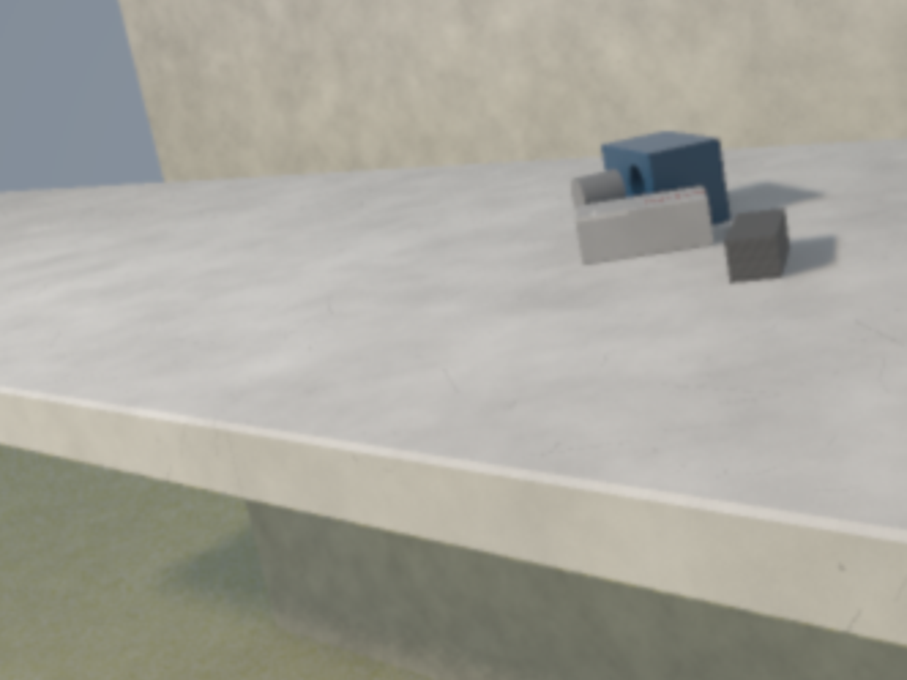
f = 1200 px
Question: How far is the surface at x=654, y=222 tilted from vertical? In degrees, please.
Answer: 1 deg

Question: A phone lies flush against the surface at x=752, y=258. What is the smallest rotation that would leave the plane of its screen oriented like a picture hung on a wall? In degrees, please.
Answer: 0 deg

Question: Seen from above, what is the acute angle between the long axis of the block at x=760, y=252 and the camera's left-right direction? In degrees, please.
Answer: 71 deg

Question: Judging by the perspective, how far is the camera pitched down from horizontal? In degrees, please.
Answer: 15 deg

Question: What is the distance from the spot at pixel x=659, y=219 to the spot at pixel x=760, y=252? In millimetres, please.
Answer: 86 millimeters

